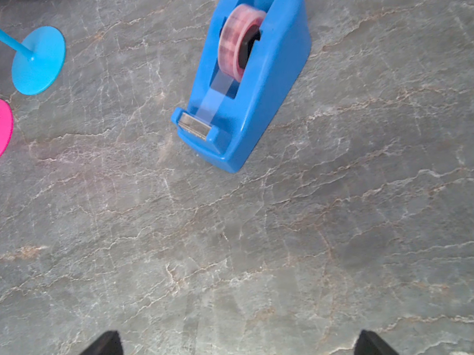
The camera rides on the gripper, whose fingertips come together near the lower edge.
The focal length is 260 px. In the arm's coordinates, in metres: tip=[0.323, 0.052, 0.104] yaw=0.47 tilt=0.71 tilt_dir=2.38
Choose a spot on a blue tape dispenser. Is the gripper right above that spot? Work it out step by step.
Blue tape dispenser: pixel (256, 51)
Spot straight below the gripper: (274, 304)
Offset right in the image ≈ -0.001 m
Offset up in the image ≈ 0.148 m
Image right, in the arm's axes = (cos(yaw), sin(yaw)) = (cos(0.47), sin(0.47)) = (0.892, 0.453)
Image up, in the arm's axes = (-sin(yaw), cos(yaw)) = (-0.453, 0.892)
Move = offset right * image right + offset up * image up = -0.001 * (0.892, 0.453) + 0.148 * (-0.453, 0.892) = (-0.068, 0.132) m
Goal = tip + move = (0.323, 0.052) + (-0.068, 0.132) = (0.255, 0.184) m
Distance to move = sqrt((-0.068)^2 + 0.132^2) = 0.148 m
Lined up (within 0.02 m)? 0.148 >= 0.02, so no
